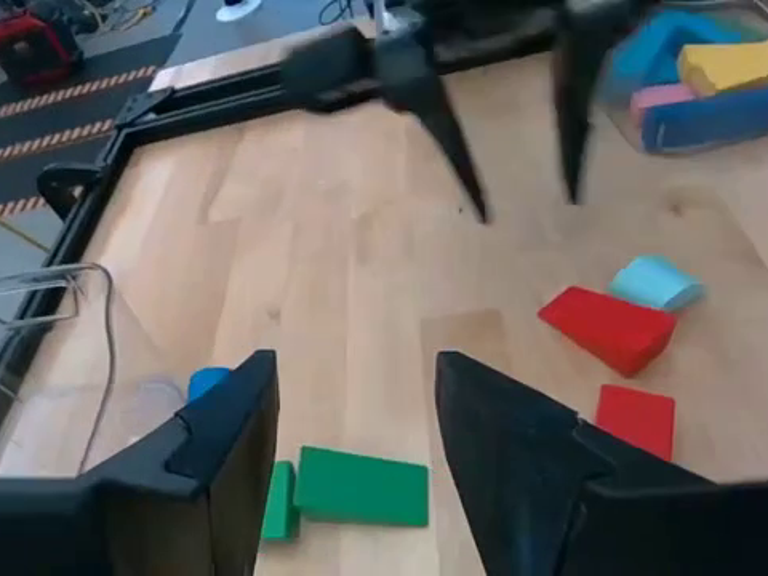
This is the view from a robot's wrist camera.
Q1. Is the blue block at (733, 117) down or up from the red block at (623, 330) as it appears in the image? Answer in JSON.
A1. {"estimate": "up"}

Q2. In the image, does the red block at (623, 330) appear up or down from the green block at (354, 488)? Answer in JSON.
A2. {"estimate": "up"}

Q3. As pictured, are the gripper fingers to the right or the left of the red block at (623, 330)? Answer in JSON.
A3. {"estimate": "left"}

Q4. Must the gripper travel right to line up horizontally with the blue block at (733, 117), which stays where it is? Answer in JSON.
A4. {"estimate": true}

